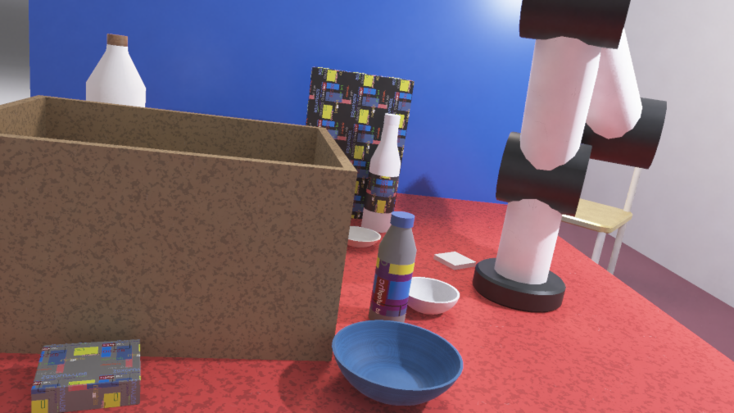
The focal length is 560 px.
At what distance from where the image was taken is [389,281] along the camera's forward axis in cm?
71.4

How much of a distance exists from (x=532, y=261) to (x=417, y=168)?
64.7cm

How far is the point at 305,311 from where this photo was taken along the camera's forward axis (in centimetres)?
60.8

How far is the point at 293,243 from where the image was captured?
584 mm

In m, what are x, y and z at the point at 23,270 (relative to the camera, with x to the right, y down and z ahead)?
(-0.333, 0.062, 0.542)

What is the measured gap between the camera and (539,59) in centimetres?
72.4

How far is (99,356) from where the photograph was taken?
531 mm

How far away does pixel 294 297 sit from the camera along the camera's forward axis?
601 millimetres

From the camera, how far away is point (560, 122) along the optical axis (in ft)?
2.462

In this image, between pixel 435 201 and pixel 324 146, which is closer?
pixel 324 146

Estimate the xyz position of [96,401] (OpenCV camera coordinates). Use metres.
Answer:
(-0.241, 0.173, 0.497)

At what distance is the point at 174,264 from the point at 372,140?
0.642 m

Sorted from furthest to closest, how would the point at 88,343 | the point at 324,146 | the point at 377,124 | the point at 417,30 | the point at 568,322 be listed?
the point at 417,30
the point at 377,124
the point at 568,322
the point at 324,146
the point at 88,343

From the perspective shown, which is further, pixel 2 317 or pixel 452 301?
pixel 452 301

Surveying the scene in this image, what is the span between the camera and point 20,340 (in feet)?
1.840

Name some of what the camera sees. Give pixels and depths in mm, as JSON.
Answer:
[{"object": "bottle", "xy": [382, 179], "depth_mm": 1088}, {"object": "tile", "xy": [454, 260], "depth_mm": 990}, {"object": "box", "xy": [87, 376], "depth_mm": 500}, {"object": "bowl", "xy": [362, 236], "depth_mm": 1057}]

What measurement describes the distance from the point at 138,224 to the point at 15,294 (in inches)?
5.39

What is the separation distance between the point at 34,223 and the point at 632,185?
2.348m
